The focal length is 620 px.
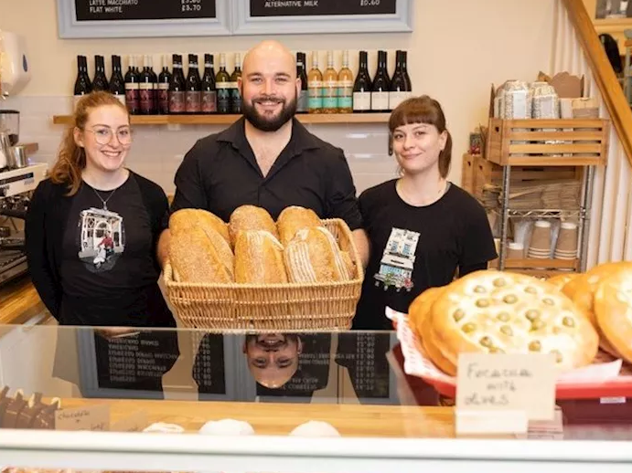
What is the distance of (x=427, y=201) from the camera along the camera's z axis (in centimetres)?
206

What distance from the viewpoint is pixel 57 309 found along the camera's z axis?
2.23m

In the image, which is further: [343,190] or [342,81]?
[342,81]

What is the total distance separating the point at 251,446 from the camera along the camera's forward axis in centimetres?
78

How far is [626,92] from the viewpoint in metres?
6.12

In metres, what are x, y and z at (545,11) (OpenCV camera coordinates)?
(1.33, -1.32, 3.65)

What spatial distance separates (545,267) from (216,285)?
2391 mm

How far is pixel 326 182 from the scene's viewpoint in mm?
2235

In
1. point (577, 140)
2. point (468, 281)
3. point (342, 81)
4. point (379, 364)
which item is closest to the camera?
point (468, 281)

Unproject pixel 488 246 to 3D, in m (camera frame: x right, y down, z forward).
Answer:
(0.56, 0.03, 2.08)

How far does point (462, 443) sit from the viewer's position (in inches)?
31.6

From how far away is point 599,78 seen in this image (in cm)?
302

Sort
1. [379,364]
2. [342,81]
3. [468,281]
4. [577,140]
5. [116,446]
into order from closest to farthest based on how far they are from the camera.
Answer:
[116,446] → [468,281] → [379,364] → [577,140] → [342,81]

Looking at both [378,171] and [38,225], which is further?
[378,171]

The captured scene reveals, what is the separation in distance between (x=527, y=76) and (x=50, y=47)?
291cm

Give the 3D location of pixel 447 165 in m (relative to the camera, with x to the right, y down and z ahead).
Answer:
(0.45, -0.25, 2.16)

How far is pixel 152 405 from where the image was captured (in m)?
1.07

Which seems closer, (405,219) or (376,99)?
(405,219)

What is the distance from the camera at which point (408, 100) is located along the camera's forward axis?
1.98 m

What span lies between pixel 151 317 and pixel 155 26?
7.21ft

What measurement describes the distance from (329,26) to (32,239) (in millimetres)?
2265

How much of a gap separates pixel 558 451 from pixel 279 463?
1.14ft

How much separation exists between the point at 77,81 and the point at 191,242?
2.70m
